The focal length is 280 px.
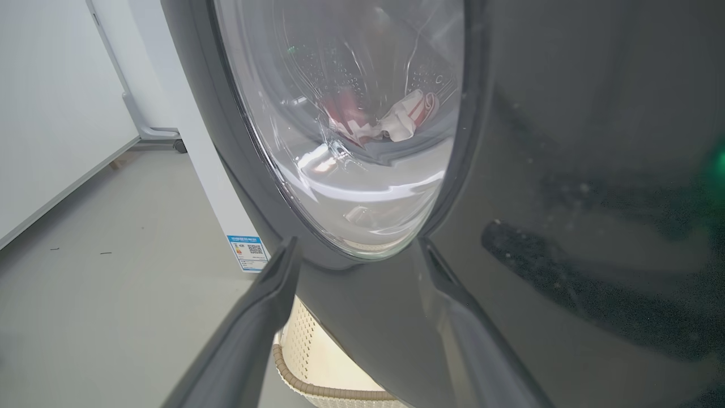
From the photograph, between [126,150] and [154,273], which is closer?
[154,273]

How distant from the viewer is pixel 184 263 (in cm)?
55.9

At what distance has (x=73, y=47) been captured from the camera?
757 mm

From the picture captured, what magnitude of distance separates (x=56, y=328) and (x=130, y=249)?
0.181 m

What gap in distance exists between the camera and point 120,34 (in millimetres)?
841

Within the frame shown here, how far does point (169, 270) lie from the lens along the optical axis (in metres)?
0.544

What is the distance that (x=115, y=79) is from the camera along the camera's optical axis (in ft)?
2.984

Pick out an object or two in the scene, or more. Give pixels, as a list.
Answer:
- glass (362, 192)

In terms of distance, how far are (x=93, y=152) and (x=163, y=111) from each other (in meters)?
0.273

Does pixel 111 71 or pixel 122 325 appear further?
pixel 111 71

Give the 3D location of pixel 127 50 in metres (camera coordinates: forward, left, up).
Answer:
(0.872, 0.774, 0.539)

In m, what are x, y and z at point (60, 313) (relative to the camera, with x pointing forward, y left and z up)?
(0.458, 0.533, -0.175)

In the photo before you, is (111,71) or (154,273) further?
(111,71)

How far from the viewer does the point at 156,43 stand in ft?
1.005

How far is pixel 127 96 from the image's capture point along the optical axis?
963 millimetres

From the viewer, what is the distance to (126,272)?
1.739 feet

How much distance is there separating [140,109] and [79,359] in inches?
37.11

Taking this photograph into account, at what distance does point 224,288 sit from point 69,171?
0.709m
